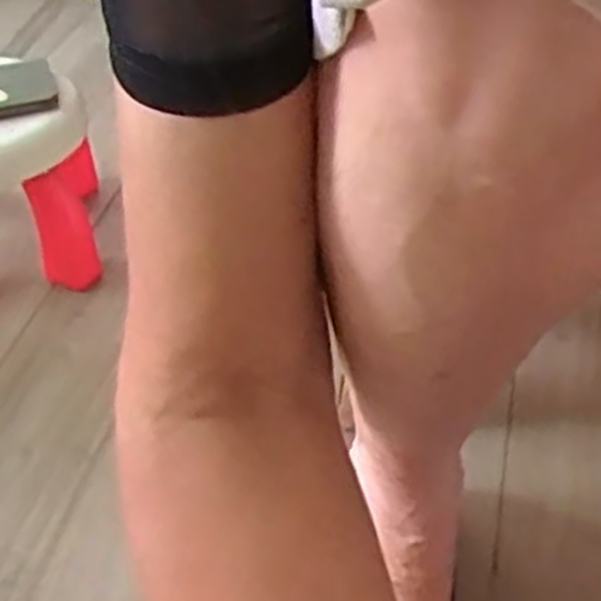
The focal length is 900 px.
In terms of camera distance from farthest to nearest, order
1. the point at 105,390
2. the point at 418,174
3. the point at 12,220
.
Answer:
1. the point at 12,220
2. the point at 105,390
3. the point at 418,174

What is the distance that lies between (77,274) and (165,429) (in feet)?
1.719

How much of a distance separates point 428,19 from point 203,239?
10.3 cm

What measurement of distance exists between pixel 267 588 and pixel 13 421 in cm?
45.9

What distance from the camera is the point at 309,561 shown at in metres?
0.279

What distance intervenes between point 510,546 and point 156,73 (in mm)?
446

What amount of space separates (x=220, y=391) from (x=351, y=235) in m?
0.072

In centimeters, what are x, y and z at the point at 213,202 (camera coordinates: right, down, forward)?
(-2.5, -2.8, 25.5)

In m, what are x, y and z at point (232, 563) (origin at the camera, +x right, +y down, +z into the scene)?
(-0.021, 0.080, 0.268)

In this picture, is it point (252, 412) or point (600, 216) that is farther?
point (252, 412)

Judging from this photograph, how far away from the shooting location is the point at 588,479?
635mm

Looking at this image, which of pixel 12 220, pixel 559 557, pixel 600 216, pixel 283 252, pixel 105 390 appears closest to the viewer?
pixel 600 216

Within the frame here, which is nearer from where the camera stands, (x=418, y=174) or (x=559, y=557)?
(x=418, y=174)

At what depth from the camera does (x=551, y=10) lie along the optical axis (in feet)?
0.568

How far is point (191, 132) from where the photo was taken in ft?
0.796

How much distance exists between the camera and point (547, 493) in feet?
2.053

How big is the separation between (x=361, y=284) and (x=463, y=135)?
76 millimetres

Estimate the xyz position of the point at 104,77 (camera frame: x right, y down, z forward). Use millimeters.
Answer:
(-253, -287, 1162)

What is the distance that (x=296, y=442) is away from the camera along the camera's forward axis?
298 mm

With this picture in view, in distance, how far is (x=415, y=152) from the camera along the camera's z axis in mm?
215

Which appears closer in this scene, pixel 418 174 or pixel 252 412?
pixel 418 174

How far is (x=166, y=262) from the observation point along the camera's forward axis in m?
0.271

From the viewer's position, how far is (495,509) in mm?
611
